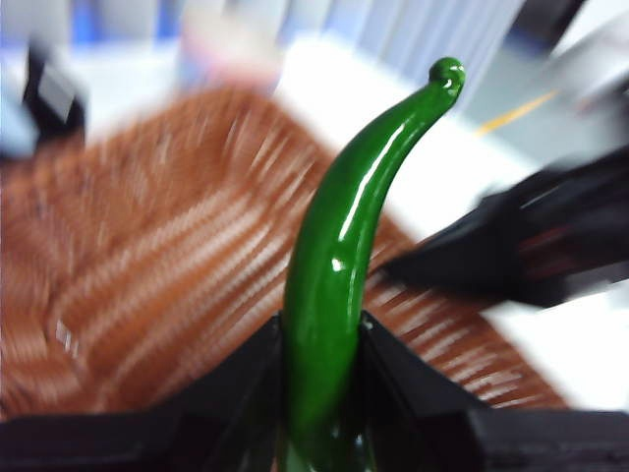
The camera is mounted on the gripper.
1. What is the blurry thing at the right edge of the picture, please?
A dark, black object, too blurry to identify
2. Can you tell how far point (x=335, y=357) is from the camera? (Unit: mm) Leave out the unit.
106
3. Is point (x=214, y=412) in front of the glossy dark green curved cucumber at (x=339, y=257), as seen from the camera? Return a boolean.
True
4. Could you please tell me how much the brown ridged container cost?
Sorry, the photo can't show its price.
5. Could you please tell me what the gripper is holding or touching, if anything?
It appears to be holding a shiny, curved green object that looks like a toy vegetable.
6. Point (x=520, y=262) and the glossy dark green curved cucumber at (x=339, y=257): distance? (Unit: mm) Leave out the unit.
126
